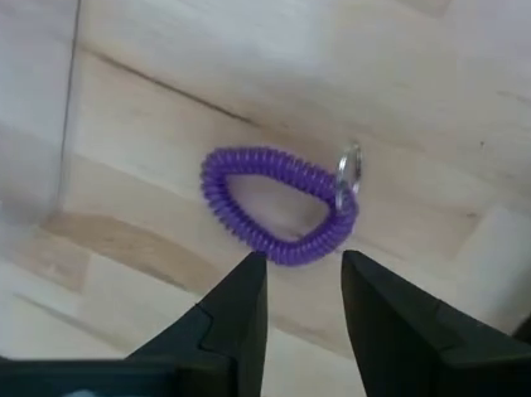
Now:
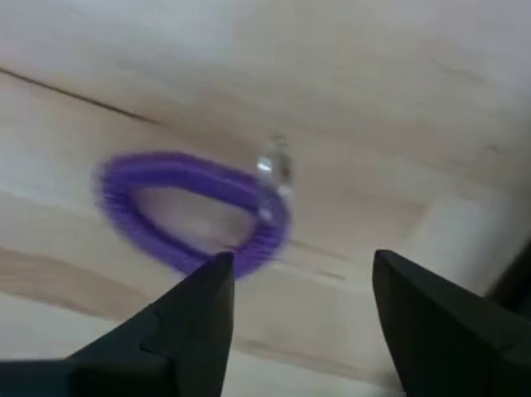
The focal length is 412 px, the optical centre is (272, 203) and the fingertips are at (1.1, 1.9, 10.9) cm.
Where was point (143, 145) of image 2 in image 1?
[243, 141]
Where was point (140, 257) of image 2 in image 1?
[224, 238]
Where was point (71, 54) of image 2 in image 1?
[198, 67]
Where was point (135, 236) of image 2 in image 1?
[224, 218]
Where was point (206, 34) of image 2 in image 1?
[305, 55]
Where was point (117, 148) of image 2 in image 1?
[222, 142]
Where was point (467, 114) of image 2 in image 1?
[522, 134]
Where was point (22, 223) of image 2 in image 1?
[135, 199]
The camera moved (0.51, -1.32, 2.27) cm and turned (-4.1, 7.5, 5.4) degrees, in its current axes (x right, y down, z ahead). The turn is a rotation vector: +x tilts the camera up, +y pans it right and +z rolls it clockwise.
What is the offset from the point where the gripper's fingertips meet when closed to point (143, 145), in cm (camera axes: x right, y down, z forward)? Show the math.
In image 1: (243, 141)
Lens distortion: small
Without the rotation = (243, 141) rotated by (4.1, -7.5, -5.4) degrees = (180, 115)
Shift in x = 180 − 143 = 37 px
Pixels from centre = 180 − 272 = -92 px
Depth = (focal length × move right − pixels from centre × move ahead) / shift = (412 × 0.51 − (-92) × 2.27) / 37 = (210.12 − (-208.84)) / 37 = 418.96 / 37 = 11.3 cm
Right of the camera = (x − centre x) × depth / focal length = (143 − 272) × 11.3 / 412 = -3.5 cm
Down from the camera = (y − centre y) × depth / focal length = (145 − 203) × 11.3 / 412 = -1.6 cm
From the fingertips = (right, down, depth) − fingertips = (-3.5, -1.6, 11.3) − (1.1, 1.9, 10.9) = (-4.6, -3.5, 0.4) cm
Between the fingers? no
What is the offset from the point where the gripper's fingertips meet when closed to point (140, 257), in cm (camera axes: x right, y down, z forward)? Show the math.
In image 1: (224, 238)
Lens distortion: small
Without the rotation = (224, 238) rotated by (4.1, -7.5, -5.4) degrees = (171, 216)
Shift in y = 216 − 257 = -41 px
Pixels from centre = 216 − 203 = 13 px
Depth = (focal length × move down − pixels from centre × move ahead) / shift = (412 × (-1.32) − 13 × 2.27) / (-41) = (-543.84 − 29.51) / (-41) = -573.35 / (-41) = 14.0 cm
Right of the camera = (x − centre x) × depth / focal length = (140 − 272) × 14.0 / 412 = -4.5 cm
Down from the camera = (y − centre y) × depth / focal length = (257 − 203) × 14.0 / 412 = 1.8 cm
From the fingertips = (right, down, depth) − fingertips = (-4.5, 1.8, 14.0) − (1.1, 1.9, 10.9) = (-5.6, -0.1, 3.1) cm
Between the fingers? no
